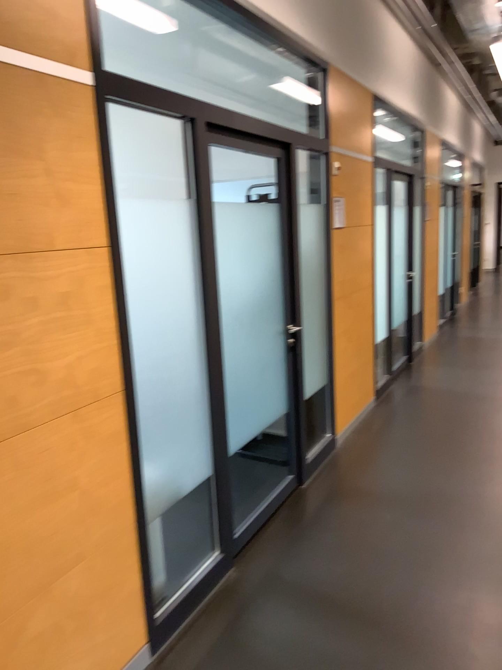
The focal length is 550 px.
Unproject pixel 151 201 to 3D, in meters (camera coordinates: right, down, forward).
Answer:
(-0.38, -0.49, 2.17)

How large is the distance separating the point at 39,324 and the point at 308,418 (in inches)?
98.5

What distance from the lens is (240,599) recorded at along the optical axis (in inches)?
96.4

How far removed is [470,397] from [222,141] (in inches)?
136

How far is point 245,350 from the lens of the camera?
297cm

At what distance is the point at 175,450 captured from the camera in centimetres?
234

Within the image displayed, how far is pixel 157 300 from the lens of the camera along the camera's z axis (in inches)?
86.7

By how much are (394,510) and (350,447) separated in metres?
0.92

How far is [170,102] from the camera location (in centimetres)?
218

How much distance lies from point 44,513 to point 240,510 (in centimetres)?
163

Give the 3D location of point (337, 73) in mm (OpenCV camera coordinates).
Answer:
(627, -1822, 3979)

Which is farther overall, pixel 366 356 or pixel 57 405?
pixel 366 356

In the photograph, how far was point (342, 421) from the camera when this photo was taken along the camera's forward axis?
4441mm

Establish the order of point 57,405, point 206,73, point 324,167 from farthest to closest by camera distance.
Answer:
point 206,73 > point 324,167 > point 57,405

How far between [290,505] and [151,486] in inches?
52.5

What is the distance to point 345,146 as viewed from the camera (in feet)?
13.6

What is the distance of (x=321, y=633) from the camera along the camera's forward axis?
2.22 meters

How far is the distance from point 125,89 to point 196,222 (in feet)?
2.31

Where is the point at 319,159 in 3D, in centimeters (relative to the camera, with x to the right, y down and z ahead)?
(48, -116, 383)

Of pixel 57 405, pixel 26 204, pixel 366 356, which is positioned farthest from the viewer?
pixel 366 356

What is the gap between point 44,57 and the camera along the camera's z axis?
1607 mm

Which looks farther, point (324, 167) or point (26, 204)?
point (324, 167)

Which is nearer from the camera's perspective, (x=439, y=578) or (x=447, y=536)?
(x=439, y=578)
